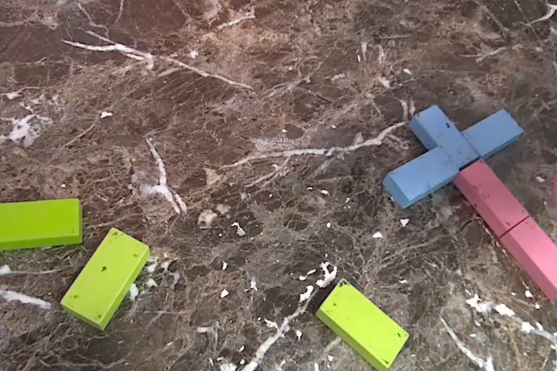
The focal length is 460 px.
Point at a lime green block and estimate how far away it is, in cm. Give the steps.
Location: (354, 318)
Edges: (329, 296), (397, 355)
Span in pixels = sqrt((397 - 329)^2 + (355 - 296)^2) = 90 px
Physical span ≈ 6.0 cm
Distance from the camera = focal length * physical span / span in pixels = 460 * 6.0 / 90 = 30.7 cm
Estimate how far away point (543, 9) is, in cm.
54.1
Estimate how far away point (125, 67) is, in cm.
41.0
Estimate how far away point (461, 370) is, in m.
0.34
